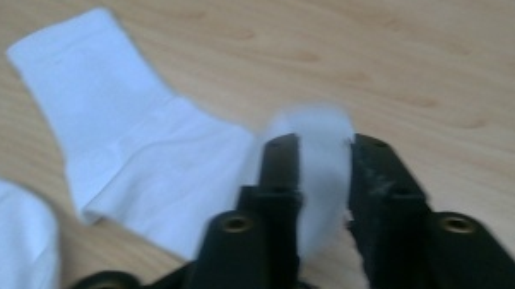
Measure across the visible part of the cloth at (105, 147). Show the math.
Actual size ≈ 8.8 cm
Endpoints: (71, 191), (160, 78)
Apparent size = √((160 - 71)² + (191 - 78)²) = 144 px
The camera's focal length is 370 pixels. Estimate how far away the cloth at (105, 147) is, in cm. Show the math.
Depth = focal length × actual size / apparent size = 370 × 8.8 / 144 = 22.6 cm
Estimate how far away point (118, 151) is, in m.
0.218
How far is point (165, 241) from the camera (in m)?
0.194
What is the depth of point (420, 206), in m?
0.073
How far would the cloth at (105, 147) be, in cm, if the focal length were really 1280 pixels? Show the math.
Depth = focal length × actual size / apparent size = 1280 × 8.8 / 144 = 78.2 cm
